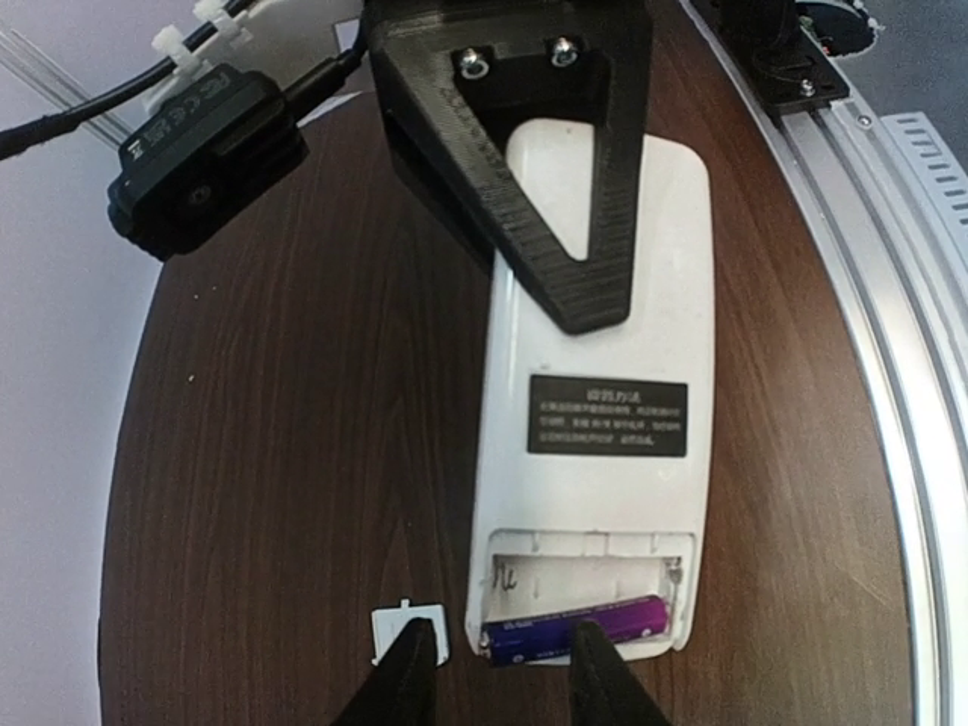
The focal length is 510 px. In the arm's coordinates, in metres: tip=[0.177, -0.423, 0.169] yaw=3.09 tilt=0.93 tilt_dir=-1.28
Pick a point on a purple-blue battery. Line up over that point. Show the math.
Purple-blue battery: pixel (530, 639)
Spot straight below the gripper: (514, 640)
Error right in the image ≈ 0.003 m
Error up in the image ≈ 0.000 m
Image right, in the arm's axes = (cos(yaw), sin(yaw)) = (cos(3.09), sin(3.09)) = (-0.999, 0.052)
Image up, in the arm's axes = (-sin(yaw), cos(yaw)) = (-0.052, -0.999)
Move = error right * image right + error up * image up = 0.003 * (-0.999, 0.052) + 0.000 * (-0.052, -0.999) = (-0.003, 0.000) m
Target = tip + move = (0.177, -0.423) + (-0.003, 0.000) = (0.174, -0.423) m
Length of the move = sqrt((-0.003)^2 + 0.000^2) = 0.003 m
Already lined up (within 0.02 m)? 0.003 < 0.02, so yes
